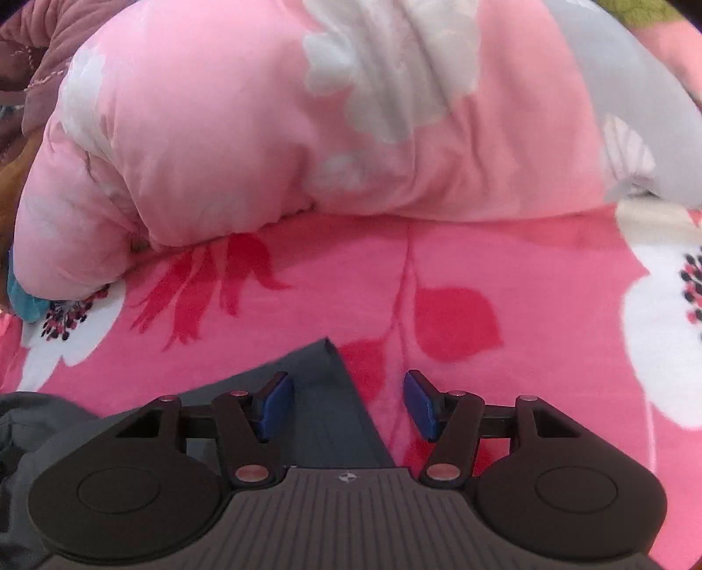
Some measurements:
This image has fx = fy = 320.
the point at (201, 331) distance from viewpoint: 18.5 cm
the point at (134, 390) distance from viewpoint: 16.7 cm
spatial distance the point at (464, 318) to the point at (283, 62): 15.1 cm
estimated 3D distance, the point at (313, 442) to the point at (181, 179): 16.1 cm
the point at (201, 331) → the point at (134, 390) length: 5.9 cm
the point at (181, 179) behind the point at (313, 442) (depth): 5.3 cm
the point at (501, 379) depth from viewpoint: 12.4 cm
distance from camera to the point at (283, 62): 12.6 cm
